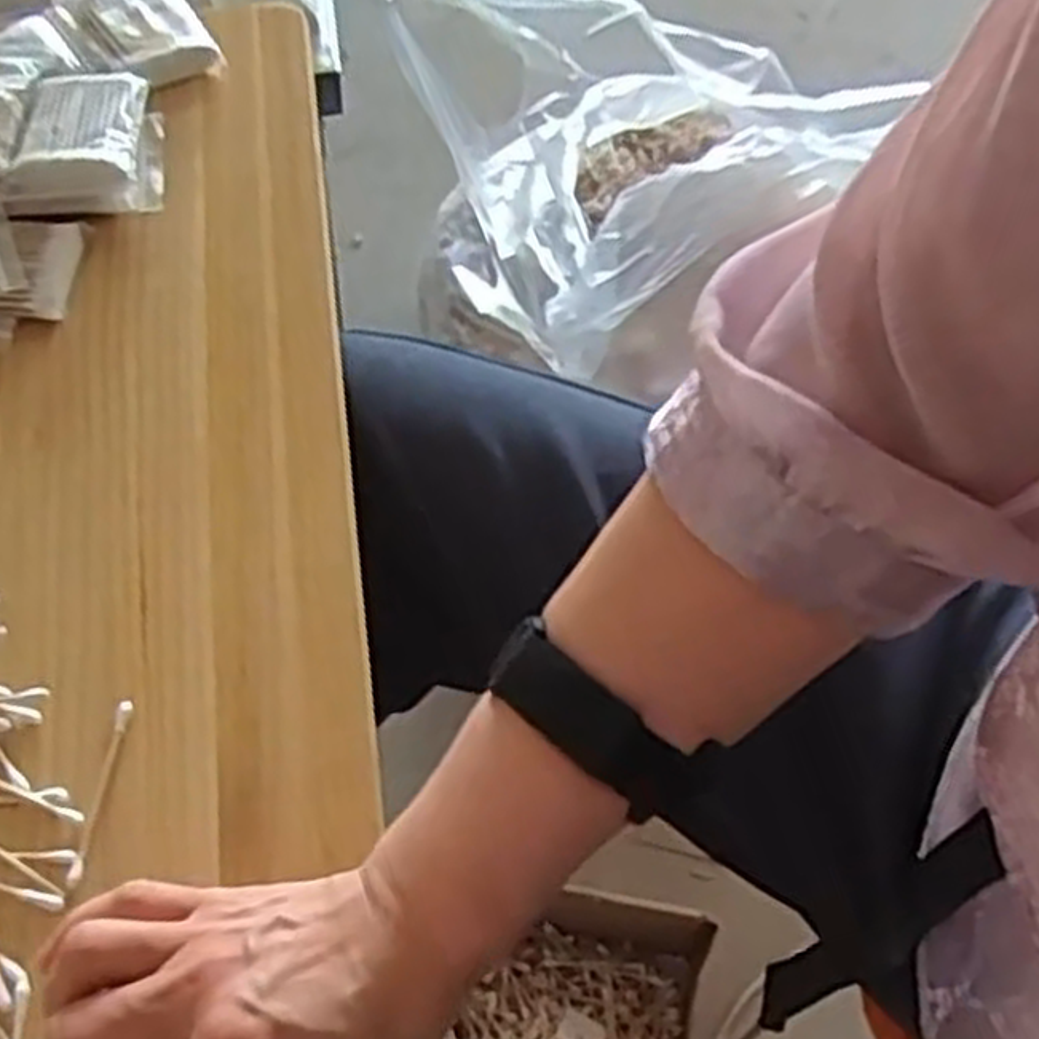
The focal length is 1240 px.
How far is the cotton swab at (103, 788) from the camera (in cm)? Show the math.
Endpoints: (129, 698), (67, 900)
Actual span ≈ 7.8 cm
Apparent span = √((129 − 67)² + (900 − 698)²) = 211 px
Depth = focal length × actual span ÷ apparent span = 1240 × 7.8 ÷ 211 = 45.8 cm
